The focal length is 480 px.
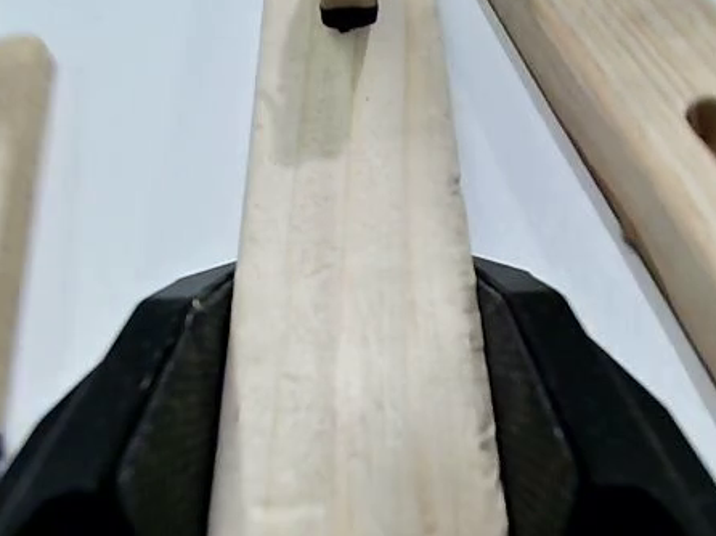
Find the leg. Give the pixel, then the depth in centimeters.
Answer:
(352,324), 7.7 centimeters

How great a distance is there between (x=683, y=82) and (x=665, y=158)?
1.9 cm

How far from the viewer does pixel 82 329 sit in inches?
4.20

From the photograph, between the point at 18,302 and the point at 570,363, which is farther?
the point at 18,302

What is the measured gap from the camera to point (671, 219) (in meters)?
0.08

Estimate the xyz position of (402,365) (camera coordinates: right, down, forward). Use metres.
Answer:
(0.007, 0.015, 0.073)

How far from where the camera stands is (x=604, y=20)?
101 mm

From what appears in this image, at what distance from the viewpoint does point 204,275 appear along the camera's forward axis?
8.5cm

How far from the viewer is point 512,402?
0.216 feet

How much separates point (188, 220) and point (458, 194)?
6.5 cm

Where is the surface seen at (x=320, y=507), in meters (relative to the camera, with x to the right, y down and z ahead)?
(-0.005, 0.031, 0.065)

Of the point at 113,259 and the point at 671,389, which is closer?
the point at 671,389

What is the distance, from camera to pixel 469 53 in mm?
127

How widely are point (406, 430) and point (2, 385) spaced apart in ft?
0.26

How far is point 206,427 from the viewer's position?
72 mm

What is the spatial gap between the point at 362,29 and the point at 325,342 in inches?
2.81

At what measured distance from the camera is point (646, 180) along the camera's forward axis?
85mm

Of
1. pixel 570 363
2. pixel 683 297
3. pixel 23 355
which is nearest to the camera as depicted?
pixel 570 363
